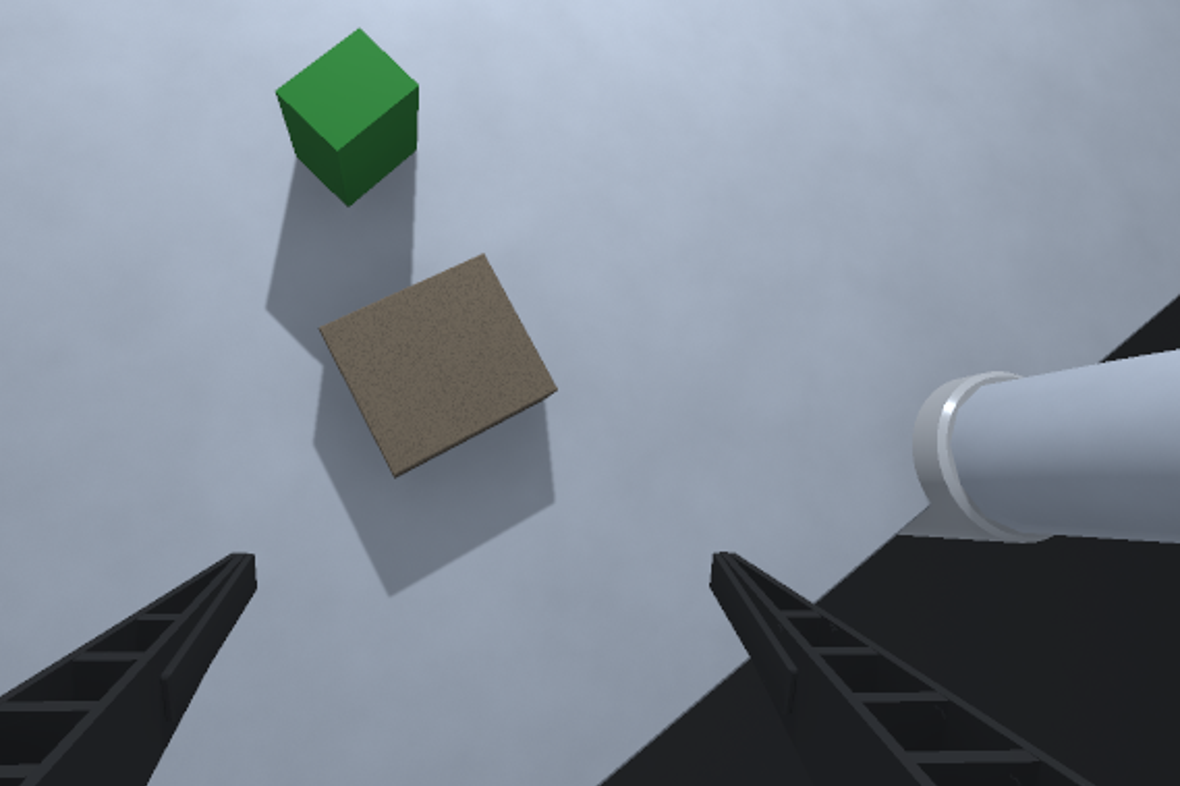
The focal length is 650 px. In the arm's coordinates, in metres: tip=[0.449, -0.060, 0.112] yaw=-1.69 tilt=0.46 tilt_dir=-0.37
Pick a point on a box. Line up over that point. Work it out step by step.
Box: pixel (438, 363)
Going straight down, the gripper lands at: (441, 531)
Error right in the image ≈ -0.005 m
Error up in the image ≈ 0.073 m
Image right, in the arm's axes = (cos(yaw), sin(yaw)) = (cos(-1.69), sin(-1.69)) = (-0.119, -0.993)
Image up, in the arm's axes = (-sin(yaw), cos(yaw)) = (0.993, -0.119)
Move = error right × image right + error up × image up = -0.005 × (-0.119, -0.993) + 0.073 × (0.993, -0.119) = (0.073, -0.004) m
Goal = tip + move = (0.449, -0.060) + (0.073, -0.004) = (0.522, -0.064) m
Distance to move = √(0.073² + (-0.004)²) = 0.073 m
Lined up before the move (within 0.02 m)? 0.073 ≥ 0.02, so no
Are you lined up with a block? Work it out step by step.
Block: pixel (351, 117)
Going straight down, the gripper lands at: (441, 531)
Error right in the image ≈ -0.046 m
Error up in the image ≈ 0.174 m
Image right, in the arm's axes = (cos(yaw), sin(yaw)) = (cos(-1.69), sin(-1.69)) = (-0.119, -0.993)
Image up, in the arm's axes = (-sin(yaw), cos(yaw)) = (0.993, -0.119)
Move = error right × image right + error up × image up = -0.046 × (-0.119, -0.993) + 0.174 × (0.993, -0.119) = (0.178, 0.025) m
Goal = tip + move = (0.449, -0.060) + (0.178, 0.025) = (0.627, -0.035) m
Distance to move = √(0.178² + 0.025²) = 0.180 m
Lined up (within 0.02 m)? 0.180 ≥ 0.02, so no
